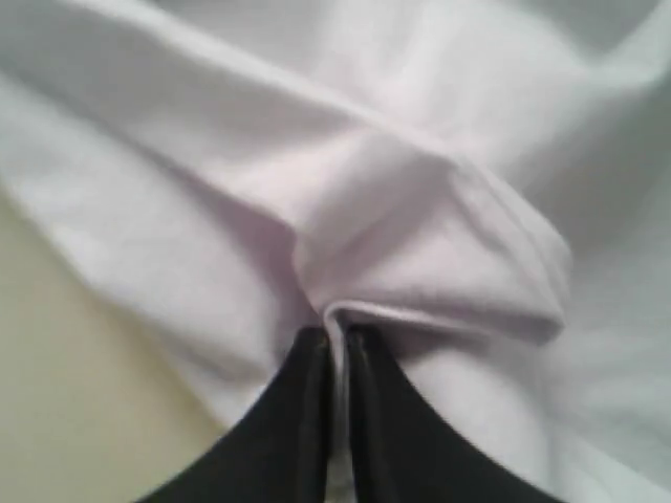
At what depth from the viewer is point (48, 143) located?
0.450ft

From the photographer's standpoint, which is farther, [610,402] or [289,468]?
[610,402]

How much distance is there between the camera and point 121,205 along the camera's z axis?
136mm

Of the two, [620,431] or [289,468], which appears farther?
[620,431]

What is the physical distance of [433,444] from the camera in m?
0.07

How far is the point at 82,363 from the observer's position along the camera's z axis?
144 mm

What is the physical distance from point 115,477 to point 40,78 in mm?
111

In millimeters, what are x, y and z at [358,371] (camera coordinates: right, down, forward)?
(4, 26, 94)

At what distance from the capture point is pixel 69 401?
144 mm

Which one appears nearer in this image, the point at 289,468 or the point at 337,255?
the point at 289,468

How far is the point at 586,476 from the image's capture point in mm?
135

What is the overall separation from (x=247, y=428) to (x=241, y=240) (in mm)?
63

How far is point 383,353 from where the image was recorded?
10.3cm

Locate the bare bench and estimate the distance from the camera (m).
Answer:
(63,397), 0.144 m

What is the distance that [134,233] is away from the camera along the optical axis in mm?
134

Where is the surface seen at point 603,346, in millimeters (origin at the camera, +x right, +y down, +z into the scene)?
(72, 32, 139)

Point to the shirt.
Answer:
(419,231)

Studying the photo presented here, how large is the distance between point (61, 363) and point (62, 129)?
0.209 ft
